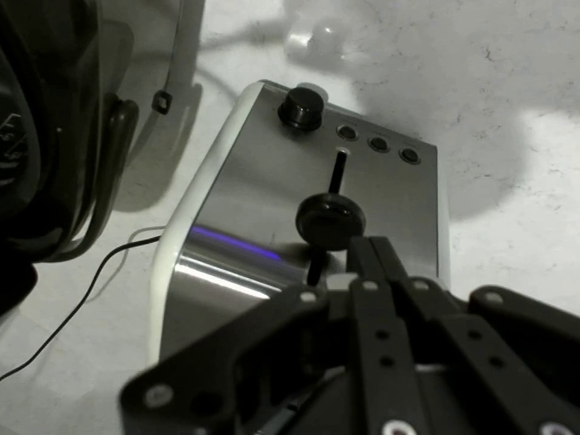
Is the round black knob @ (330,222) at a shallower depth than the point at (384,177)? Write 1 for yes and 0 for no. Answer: 1
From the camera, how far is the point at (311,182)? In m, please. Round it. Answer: 0.26 metres.
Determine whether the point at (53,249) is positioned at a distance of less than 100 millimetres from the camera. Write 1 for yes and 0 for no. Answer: 0
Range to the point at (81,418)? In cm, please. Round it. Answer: 82 centimetres.
